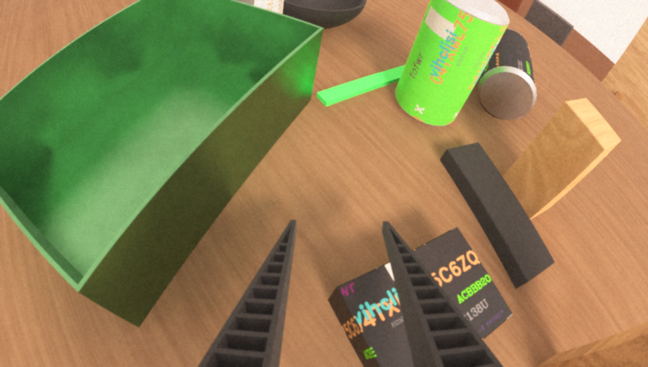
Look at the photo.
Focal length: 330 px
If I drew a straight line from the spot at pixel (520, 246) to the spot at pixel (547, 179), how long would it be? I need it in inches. 2
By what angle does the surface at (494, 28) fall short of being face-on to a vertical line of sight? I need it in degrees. 90
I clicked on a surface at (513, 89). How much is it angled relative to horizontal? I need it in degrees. 90
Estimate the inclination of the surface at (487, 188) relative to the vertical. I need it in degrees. 90
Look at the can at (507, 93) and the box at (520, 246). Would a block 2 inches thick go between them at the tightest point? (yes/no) Yes.
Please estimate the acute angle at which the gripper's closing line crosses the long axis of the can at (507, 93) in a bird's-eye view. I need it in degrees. 66
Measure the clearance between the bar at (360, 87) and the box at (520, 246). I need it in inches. 4
